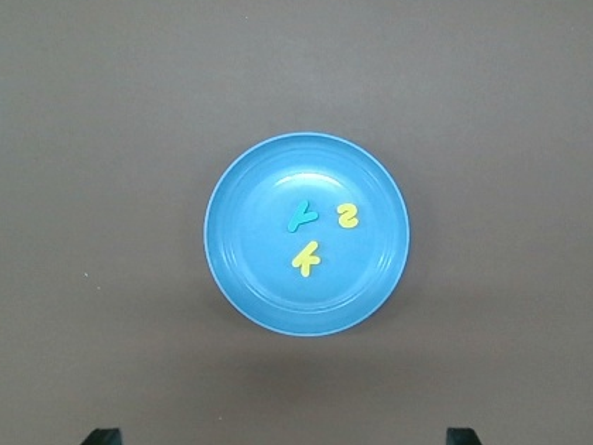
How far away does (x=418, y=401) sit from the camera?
1.832 feet

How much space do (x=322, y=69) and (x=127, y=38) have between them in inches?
7.58

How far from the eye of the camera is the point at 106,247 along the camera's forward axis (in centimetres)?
56.1

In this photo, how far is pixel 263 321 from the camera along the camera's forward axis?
1.763ft

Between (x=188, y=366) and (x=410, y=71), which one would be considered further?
(x=188, y=366)

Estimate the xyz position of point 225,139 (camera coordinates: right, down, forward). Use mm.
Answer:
(-70, -82, 547)

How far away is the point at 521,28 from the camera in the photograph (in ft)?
1.72

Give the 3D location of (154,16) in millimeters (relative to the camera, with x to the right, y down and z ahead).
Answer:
(-138, -200, 540)

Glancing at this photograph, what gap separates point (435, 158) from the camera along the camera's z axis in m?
0.54

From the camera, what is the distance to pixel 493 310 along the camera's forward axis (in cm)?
54.7

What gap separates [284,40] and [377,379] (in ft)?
1.16

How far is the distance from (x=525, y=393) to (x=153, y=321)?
39.2cm

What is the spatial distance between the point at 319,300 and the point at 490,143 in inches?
9.05

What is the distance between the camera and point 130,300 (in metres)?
0.56

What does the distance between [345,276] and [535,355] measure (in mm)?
215

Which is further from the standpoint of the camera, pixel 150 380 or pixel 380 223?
pixel 150 380

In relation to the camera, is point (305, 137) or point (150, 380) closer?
point (305, 137)

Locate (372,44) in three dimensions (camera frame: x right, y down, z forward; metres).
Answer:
(0.074, -0.173, 0.533)

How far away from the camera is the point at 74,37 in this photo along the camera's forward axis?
1.789 ft

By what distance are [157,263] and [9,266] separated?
0.501ft

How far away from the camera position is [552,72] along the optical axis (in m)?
0.53
